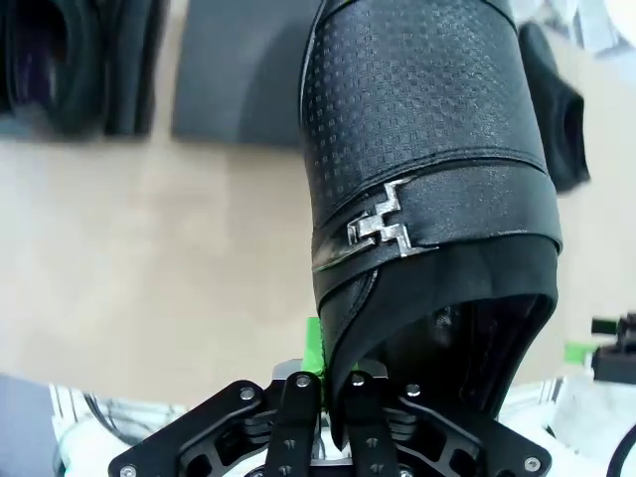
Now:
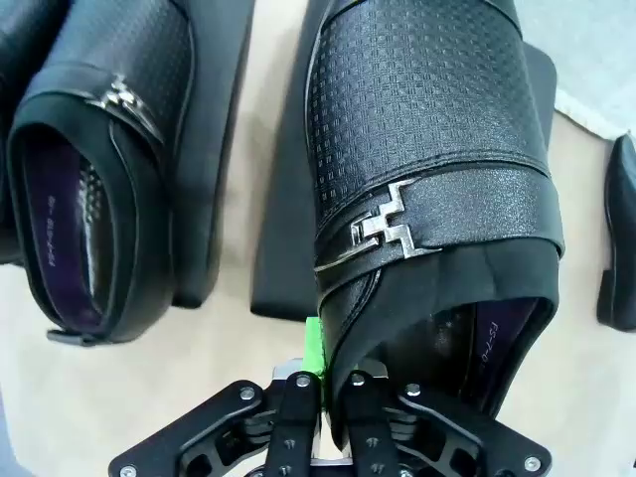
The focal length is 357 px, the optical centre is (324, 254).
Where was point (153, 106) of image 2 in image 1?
out of view
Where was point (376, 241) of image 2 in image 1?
moved
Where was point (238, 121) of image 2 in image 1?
[165, 28]
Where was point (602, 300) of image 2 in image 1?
hidden
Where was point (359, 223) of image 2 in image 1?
moved
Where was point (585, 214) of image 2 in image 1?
hidden
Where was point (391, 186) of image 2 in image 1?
moved
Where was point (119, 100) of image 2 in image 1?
out of view
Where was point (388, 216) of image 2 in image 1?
moved
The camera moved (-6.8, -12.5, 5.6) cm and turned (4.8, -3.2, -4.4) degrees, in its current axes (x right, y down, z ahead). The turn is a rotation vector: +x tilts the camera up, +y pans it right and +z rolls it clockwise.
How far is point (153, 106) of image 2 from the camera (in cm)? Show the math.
Same point in image 1: out of view, so can't triangulate
Depth by eye ≈ 15.7 cm
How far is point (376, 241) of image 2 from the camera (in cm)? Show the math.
Same point in image 1: it moved, so can't triangulate
Depth by eye ≈ 10.0 cm
